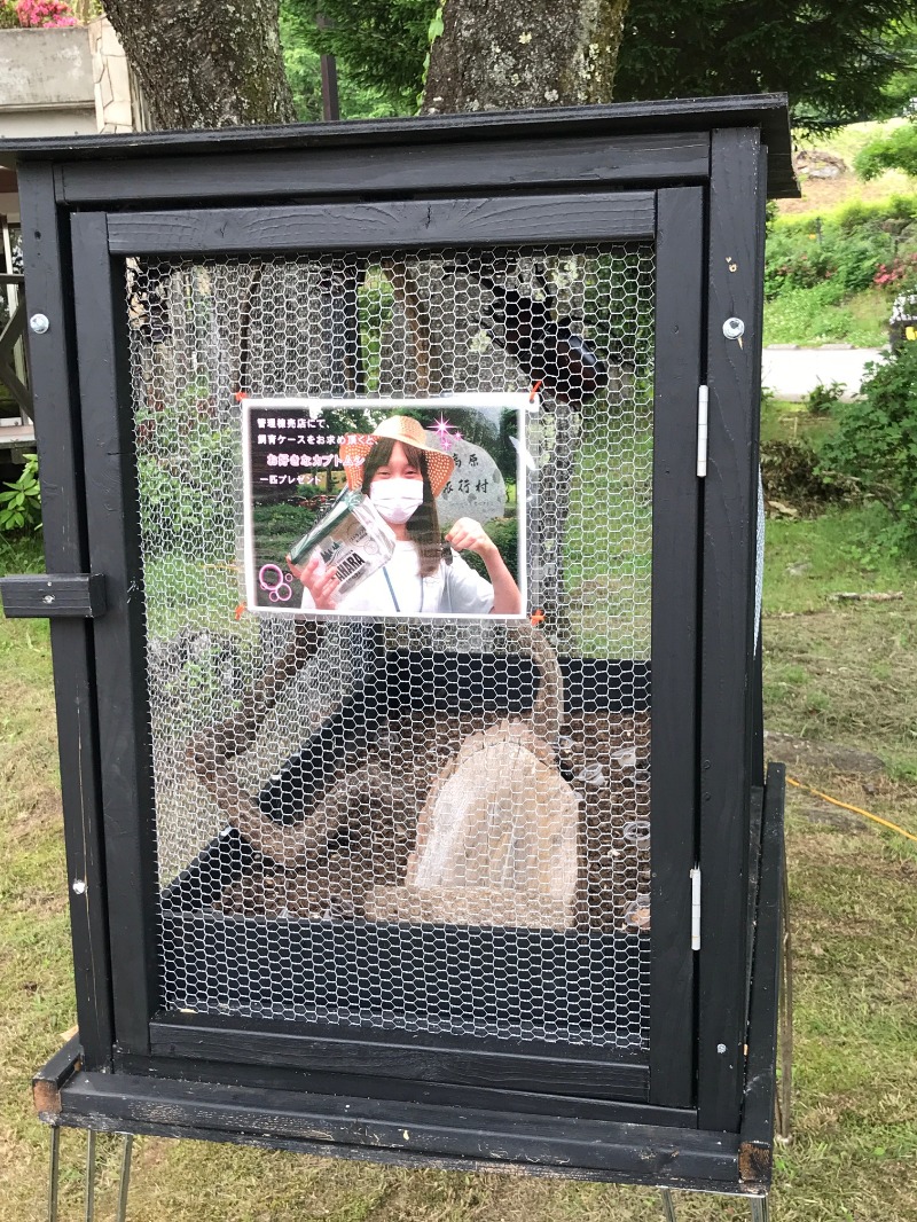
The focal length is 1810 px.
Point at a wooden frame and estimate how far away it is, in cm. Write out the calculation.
Pixel: (123, 577)
Edges: (350, 210), (445, 1075)
Size in the image = √((445 − 350)² + (1075 − 210)²) = 870 px
True size ≈ 92.5 cm
Depth = focal length × true size / size in the image = 1810 × 92.5 / 870 = 192.4 cm
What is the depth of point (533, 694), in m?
2.111
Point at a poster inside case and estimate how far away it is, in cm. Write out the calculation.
Pixel: (386, 506)
Edges: (244, 503), (526, 506)
Size in the image = √((526 − 244)² + (506 − 503)²) = 282 px
True size ≈ 29.4 cm
Depth = focal length × true size / size in the image = 1810 × 29.4 / 282 = 188.7 cm
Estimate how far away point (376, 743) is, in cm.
213.8
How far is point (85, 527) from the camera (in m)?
2.006
